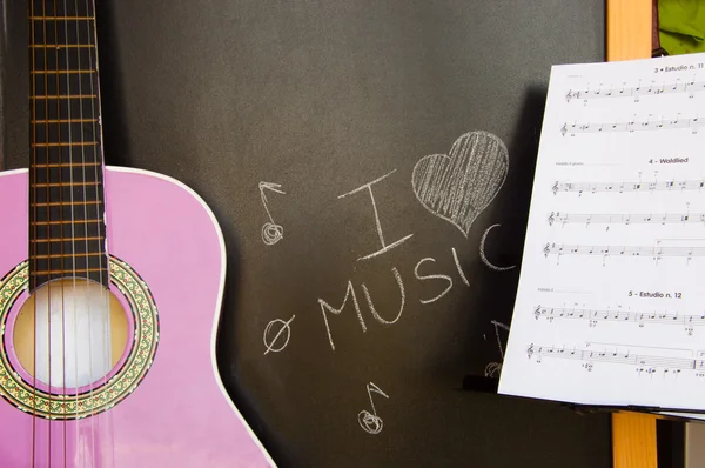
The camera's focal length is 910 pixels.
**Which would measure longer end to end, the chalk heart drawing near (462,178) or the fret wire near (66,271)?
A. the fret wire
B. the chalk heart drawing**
B

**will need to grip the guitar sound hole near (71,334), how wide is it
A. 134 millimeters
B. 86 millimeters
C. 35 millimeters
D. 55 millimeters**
B

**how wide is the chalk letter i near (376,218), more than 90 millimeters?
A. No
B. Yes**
A

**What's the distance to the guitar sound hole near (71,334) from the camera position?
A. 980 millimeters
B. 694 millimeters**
B

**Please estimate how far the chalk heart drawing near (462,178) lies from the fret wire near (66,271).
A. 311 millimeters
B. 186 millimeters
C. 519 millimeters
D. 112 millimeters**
A

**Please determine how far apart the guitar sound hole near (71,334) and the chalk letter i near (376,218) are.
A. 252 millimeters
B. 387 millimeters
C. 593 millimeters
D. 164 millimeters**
A

